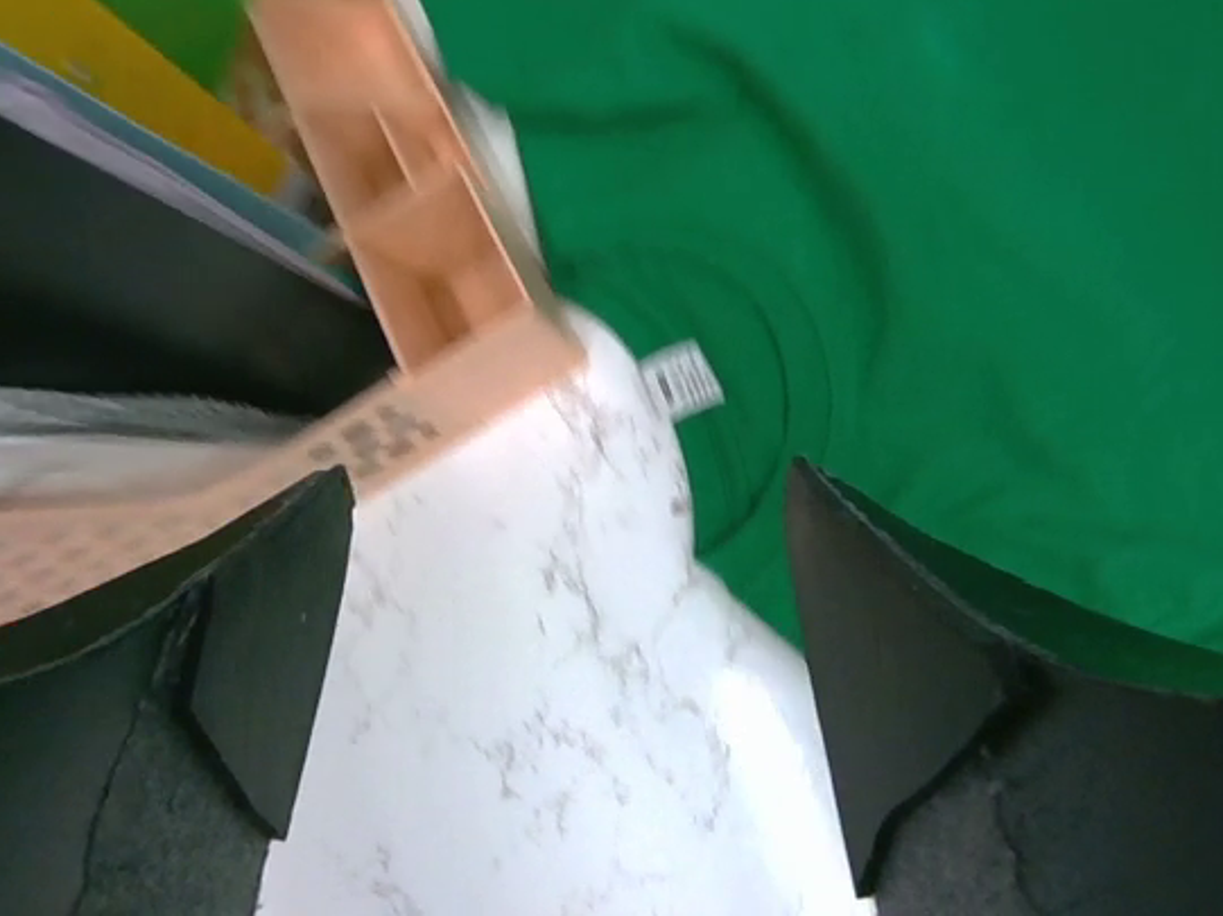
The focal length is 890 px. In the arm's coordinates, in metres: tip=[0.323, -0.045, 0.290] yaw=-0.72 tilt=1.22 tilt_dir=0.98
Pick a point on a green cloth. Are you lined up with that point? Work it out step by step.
Green cloth: at (900, 123)
Going straight down, the gripper lands at: (766, 601)
Offset right in the picture ≈ 0.080 m
Offset up in the picture ≈ 0.221 m
Picture right, in the arm's axes = (cos(yaw), sin(yaw)) = (cos(-0.72), sin(-0.72)) = (0.752, -0.659)
Picture up, in the arm's axes = (-sin(yaw), cos(yaw)) = (0.659, 0.752)
Move = offset right · picture right + offset up · picture up = 0.080 · (0.752, -0.659) + 0.221 · (0.659, 0.752) = (0.206, 0.113) m
Target = tip + move = (0.323, -0.045) + (0.206, 0.113) = (0.529, 0.068) m
Length of the move = √(0.206² + 0.113²) = 0.235 m
Lined up (within 0.02 m)? 0.235 ≥ 0.02, so no
